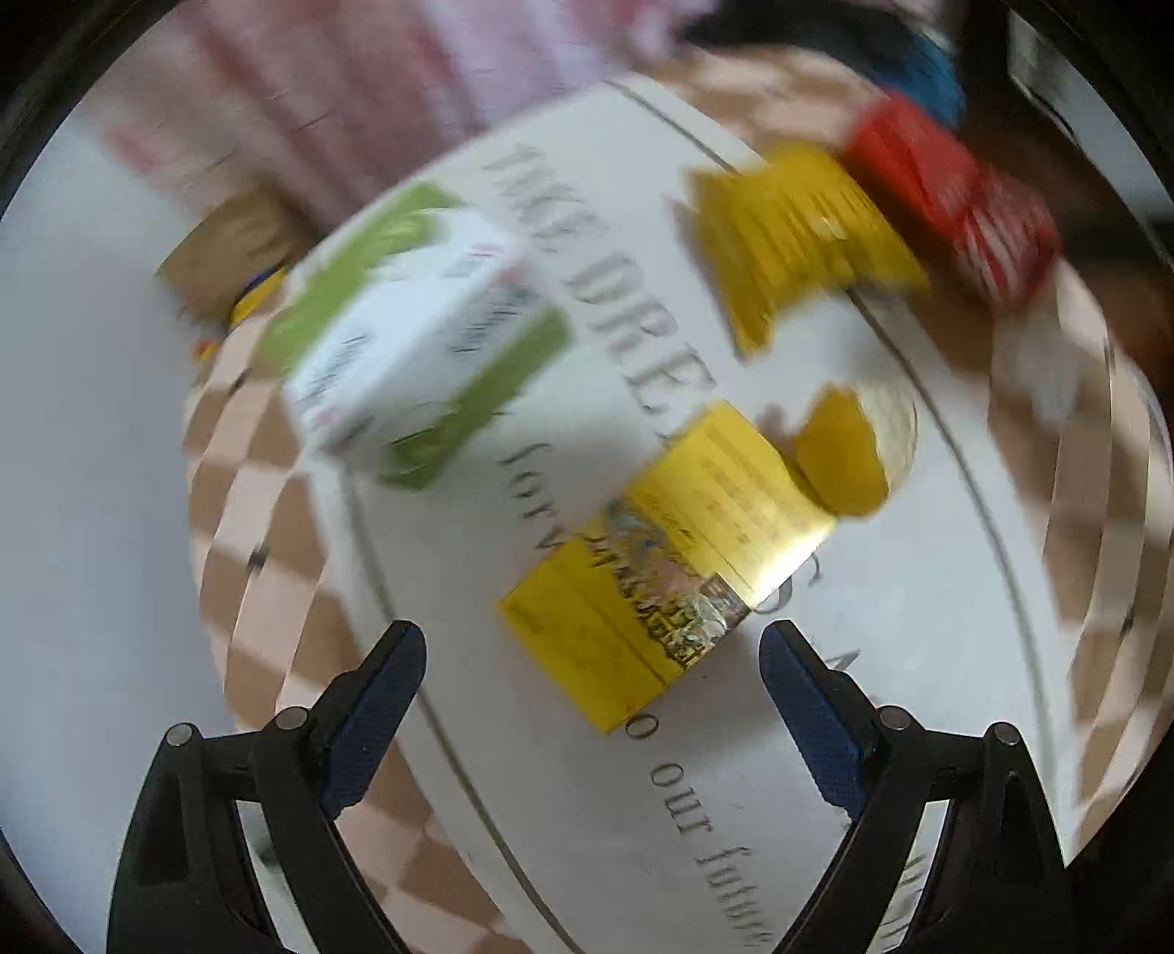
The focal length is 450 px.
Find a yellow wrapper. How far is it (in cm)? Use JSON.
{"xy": [715, 525], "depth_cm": 11.7}
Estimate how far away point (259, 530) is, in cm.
17.1
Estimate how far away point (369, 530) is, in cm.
15.5
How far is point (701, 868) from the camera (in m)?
0.107
